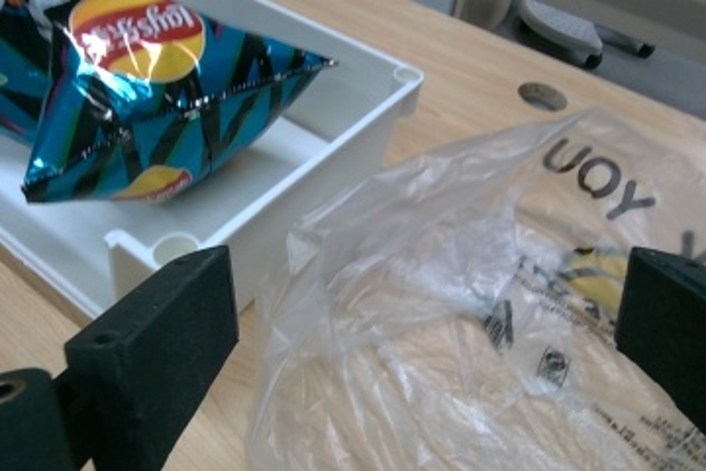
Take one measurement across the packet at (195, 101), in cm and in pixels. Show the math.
Actual size ≈ 12.1 cm
Edges: (48, 101), (293, 101)
Size in the image = 293 - 48 = 245 px
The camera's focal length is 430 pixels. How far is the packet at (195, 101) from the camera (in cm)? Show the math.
Distance from the camera = focal length * actual size / size in the image = 430 * 12.1 / 245 = 21.2 cm
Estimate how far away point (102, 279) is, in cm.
23.2
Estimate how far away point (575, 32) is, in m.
1.667
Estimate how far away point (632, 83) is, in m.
1.720
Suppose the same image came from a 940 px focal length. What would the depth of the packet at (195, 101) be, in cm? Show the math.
Distance from the camera = focal length * actual size / size in the image = 940 * 12.1 / 245 = 46.4 cm
